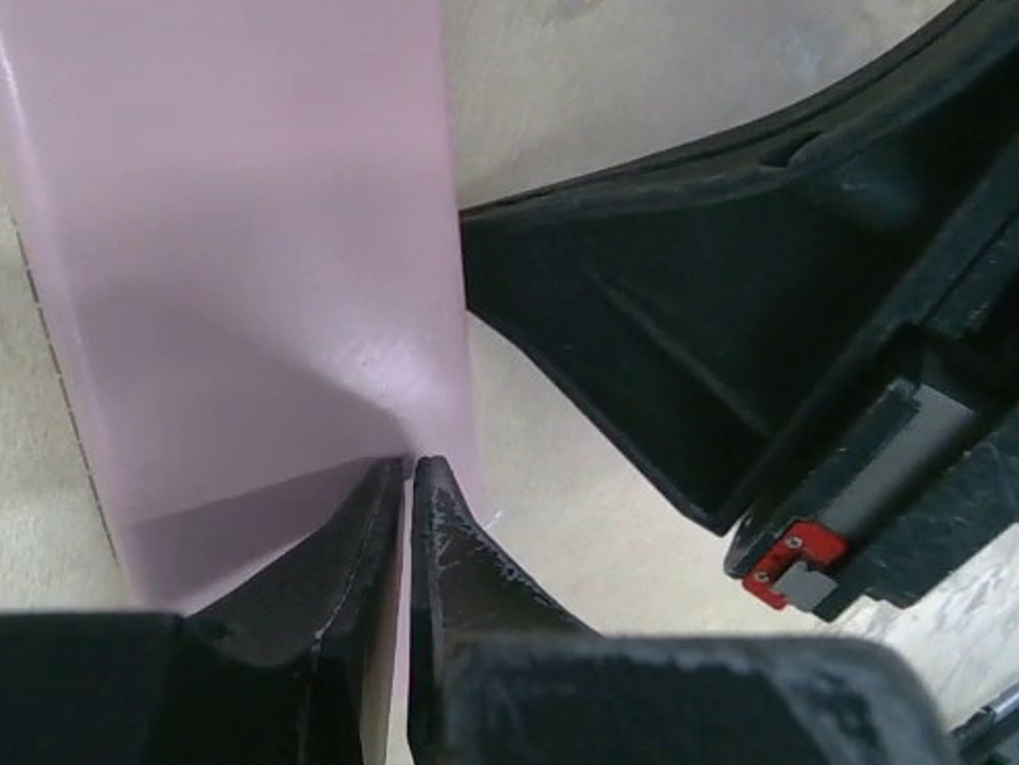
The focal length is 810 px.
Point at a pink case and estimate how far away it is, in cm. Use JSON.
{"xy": [205, 11], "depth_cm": 11.2}
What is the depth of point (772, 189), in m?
0.118
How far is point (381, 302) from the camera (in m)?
0.140
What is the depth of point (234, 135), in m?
0.119
